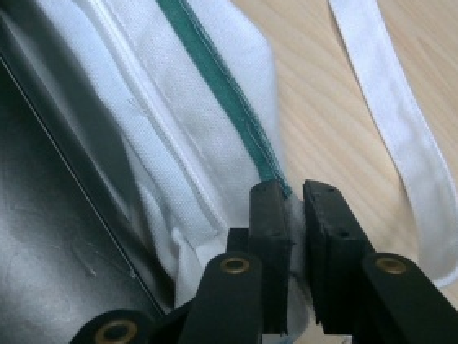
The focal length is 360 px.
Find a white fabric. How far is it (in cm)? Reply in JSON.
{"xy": [396, 113], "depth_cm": 20.1}
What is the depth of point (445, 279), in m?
0.184
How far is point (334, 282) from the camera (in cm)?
7.6
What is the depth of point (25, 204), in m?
0.093
